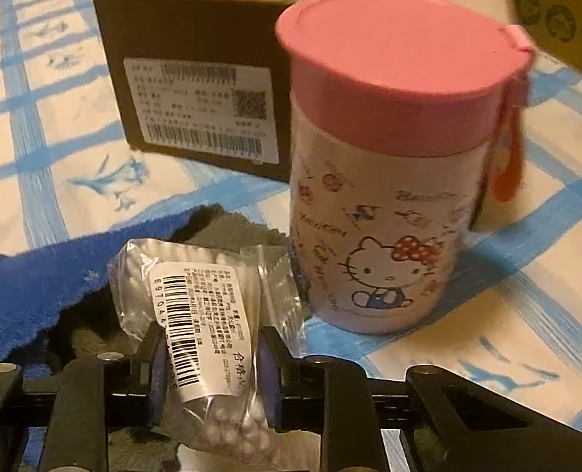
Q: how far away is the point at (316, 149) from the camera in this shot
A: Looks like 0.181 meters.
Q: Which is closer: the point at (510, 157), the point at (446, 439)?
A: The point at (446, 439), I think.
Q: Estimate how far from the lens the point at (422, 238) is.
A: 0.192 meters or so.
